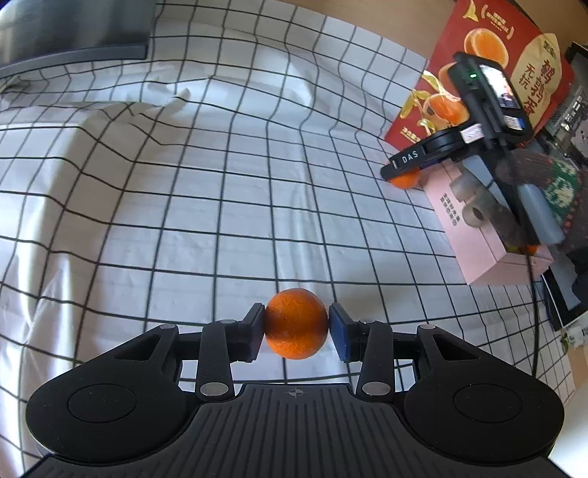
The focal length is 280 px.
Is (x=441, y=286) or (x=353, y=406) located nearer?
(x=353, y=406)

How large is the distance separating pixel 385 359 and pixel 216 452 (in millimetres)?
52

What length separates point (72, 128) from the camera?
0.178m

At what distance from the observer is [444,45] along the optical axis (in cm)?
27.4

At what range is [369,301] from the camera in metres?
0.227

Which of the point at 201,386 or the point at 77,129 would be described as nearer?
the point at 201,386

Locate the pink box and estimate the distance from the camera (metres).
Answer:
(488,239), 0.255 metres

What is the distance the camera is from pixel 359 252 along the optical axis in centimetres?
25.7

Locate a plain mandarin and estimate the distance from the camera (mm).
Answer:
[296,328], 126 mm

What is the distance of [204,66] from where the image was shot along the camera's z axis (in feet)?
0.982

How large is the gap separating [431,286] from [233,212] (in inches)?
8.28

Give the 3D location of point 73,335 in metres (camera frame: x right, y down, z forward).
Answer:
(-0.146, 0.060, 0.131)

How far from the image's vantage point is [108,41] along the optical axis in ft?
0.585

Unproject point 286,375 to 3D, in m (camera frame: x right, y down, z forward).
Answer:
(-0.006, 0.088, 0.171)

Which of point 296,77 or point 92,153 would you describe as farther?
point 296,77

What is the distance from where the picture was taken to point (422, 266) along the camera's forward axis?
0.273 metres

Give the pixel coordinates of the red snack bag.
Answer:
(515, 66)

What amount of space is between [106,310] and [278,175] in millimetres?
209

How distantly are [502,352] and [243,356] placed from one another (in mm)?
309

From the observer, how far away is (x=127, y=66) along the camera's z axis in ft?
0.879
